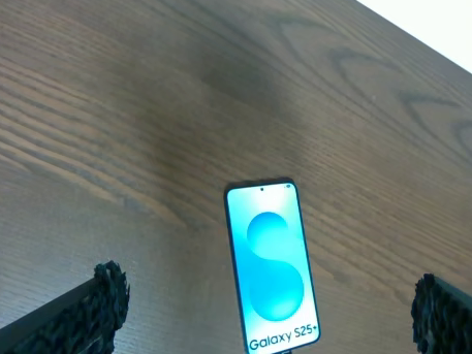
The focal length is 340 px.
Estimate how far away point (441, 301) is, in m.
0.089
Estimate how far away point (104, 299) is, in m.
0.094
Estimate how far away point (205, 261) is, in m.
0.306
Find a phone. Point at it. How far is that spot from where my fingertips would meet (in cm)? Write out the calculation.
Where the fingertips would meet: pixel (266, 295), depth ≈ 9.5 cm
Phone: pixel (280, 321), depth ≈ 31.0 cm
Ahead = object depth - fingertip depth = 31.0 - 9.5 = 21.5 cm
Right of the fingertips ≈ 1.1 cm
Down from the fingertips ≈ 10.0 cm
Straight-line distance = √(ahead² + right² + down²) = √(21.5² + 1.1² + 10.0²) = 23.7 cm
